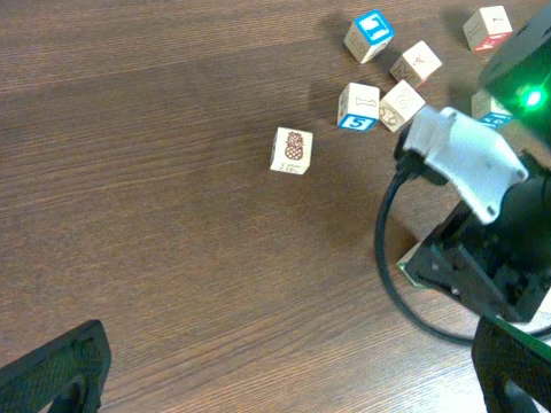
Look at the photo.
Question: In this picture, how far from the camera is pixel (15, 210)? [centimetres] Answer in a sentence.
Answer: In this image, the depth of pixel (15, 210) is roughly 30.3 cm.

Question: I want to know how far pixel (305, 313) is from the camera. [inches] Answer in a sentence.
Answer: Measured from the camera, pixel (305, 313) is 12.4 in away.

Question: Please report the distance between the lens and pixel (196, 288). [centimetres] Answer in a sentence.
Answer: The distance from the camera to pixel (196, 288) is 30.8 cm.

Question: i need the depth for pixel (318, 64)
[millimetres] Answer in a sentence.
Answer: The depth of pixel (318, 64) is 366 mm.

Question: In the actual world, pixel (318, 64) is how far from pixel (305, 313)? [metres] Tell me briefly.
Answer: Straight-line distance, pixel (318, 64) to pixel (305, 313): 0.237 m.

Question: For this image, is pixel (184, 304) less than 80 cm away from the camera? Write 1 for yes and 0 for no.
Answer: 1

